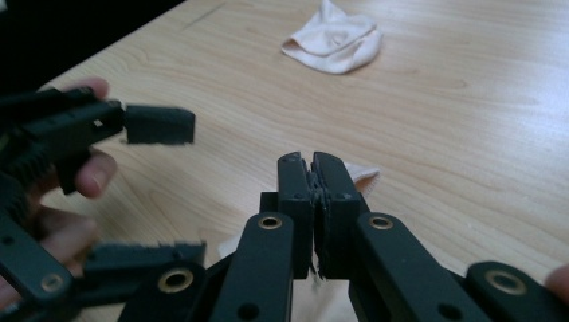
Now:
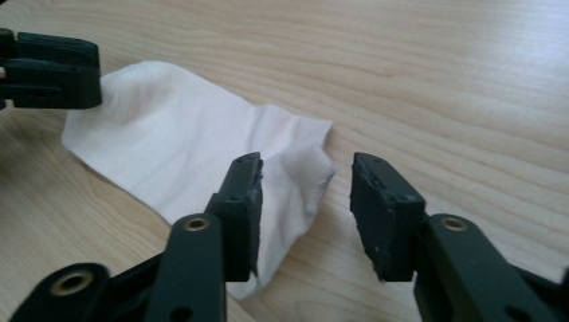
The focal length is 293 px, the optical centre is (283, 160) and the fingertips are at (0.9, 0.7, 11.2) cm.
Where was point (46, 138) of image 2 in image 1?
[153, 196]
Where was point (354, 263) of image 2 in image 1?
out of view
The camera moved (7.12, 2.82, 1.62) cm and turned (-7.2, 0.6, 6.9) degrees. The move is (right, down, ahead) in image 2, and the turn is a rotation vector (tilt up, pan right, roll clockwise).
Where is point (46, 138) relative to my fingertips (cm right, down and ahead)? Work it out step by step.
Match in image 1: (153, 196)
Lens distortion: small
Without the rotation = (153, 196) rotated by (7.2, -0.6, -6.9) degrees = (154, 175)
Shift in x = 154 - 46 = 108 px
Pixels from centre = 154 - 283 = -129 px
Depth = (focal length × move right - pixels from centre × move ahead) / shift = (293 × 7.12 - (-129) × 1.62) / 108 = (2086.16 - (-208.98)) / 108 = 2295.14 / 108 = 21.3 cm
Right of the camera ≈ -17.5 cm
Down from the camera ≈ -1.6 cm
From the fingertips = (right, down, depth) - fingertips = (-17.5, -1.6, 21.3) - (0.9, 0.7, 11.2) = (-18.4, -2.3, 10.1) cm
Between the fingers? no
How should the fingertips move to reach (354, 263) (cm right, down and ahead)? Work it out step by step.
Match in image 1: out of view, so can't triangulate
Depth ≈ 12.0 cm
Right of the camera = (x - centre x) × depth / focal length = (354 - 283) × 12.0 / 293 = 2.9 cm
Down from the camera = (y - centre y) × depth / focal length = (263 - 160) × 12.0 / 293 = 4.2 cm
From the fingertips = (right, down, depth) - fingertips = (2.9, 4.2, 12.0) - (0.9, 0.7, 11.2) = (2.0, 3.5, 0.8) cm
Between the fingers? no
